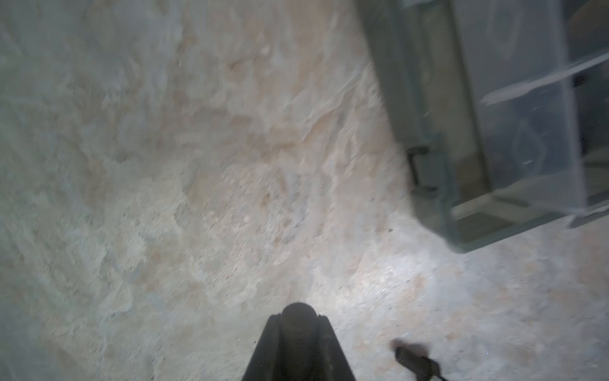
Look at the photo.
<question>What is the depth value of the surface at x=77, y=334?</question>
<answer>about 20.2 cm</answer>
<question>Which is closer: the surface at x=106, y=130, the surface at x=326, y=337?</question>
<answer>the surface at x=326, y=337</answer>
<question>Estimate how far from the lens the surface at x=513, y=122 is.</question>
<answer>about 16.0 cm</answer>
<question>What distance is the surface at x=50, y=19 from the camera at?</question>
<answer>about 15.8 cm</answer>
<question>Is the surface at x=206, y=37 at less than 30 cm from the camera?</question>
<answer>yep</answer>
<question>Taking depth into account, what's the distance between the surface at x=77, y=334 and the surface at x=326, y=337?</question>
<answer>about 26.3 cm</answer>
